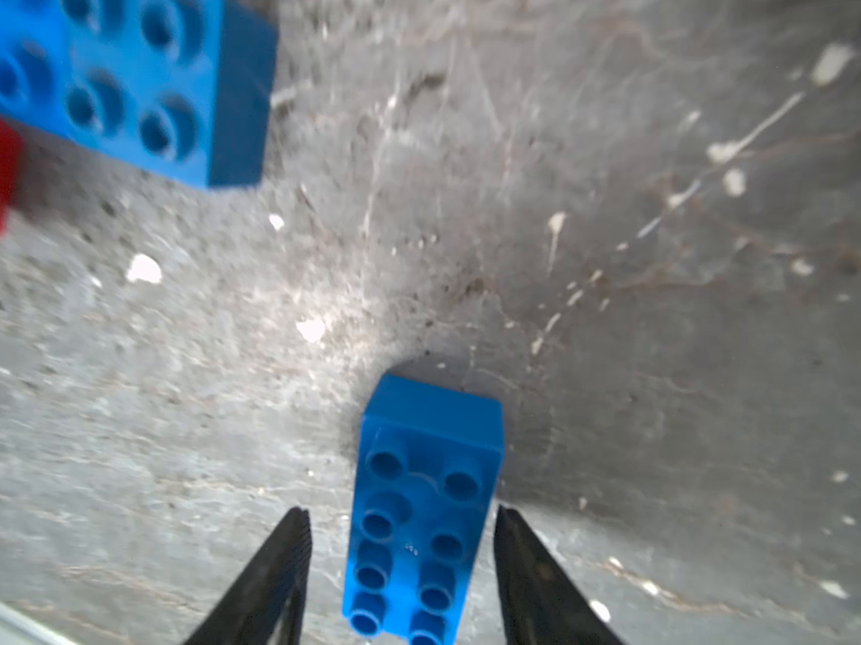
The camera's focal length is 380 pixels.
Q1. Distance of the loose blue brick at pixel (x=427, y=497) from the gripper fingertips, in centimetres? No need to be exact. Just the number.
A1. 2

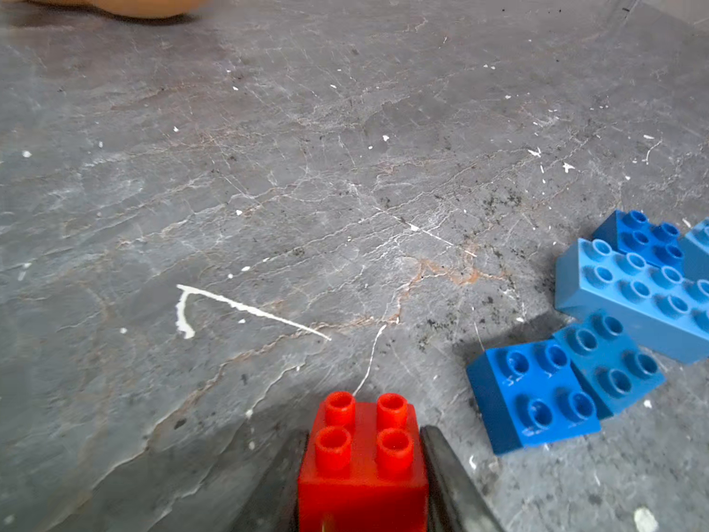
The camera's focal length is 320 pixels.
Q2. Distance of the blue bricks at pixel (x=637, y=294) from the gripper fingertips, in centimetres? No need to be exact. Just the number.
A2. 13

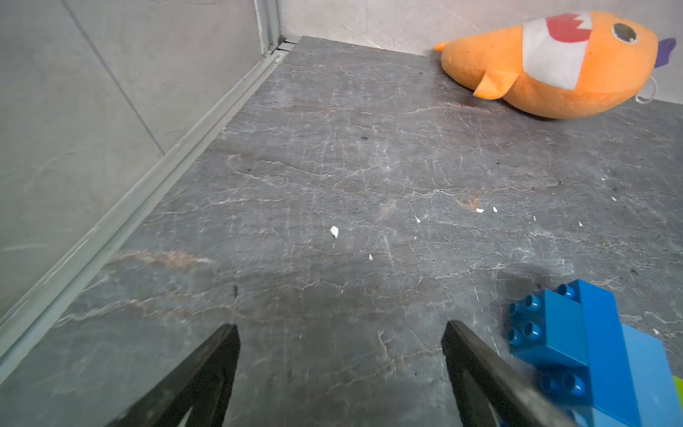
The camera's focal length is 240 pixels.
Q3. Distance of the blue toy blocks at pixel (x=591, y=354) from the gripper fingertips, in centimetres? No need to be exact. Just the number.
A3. 14

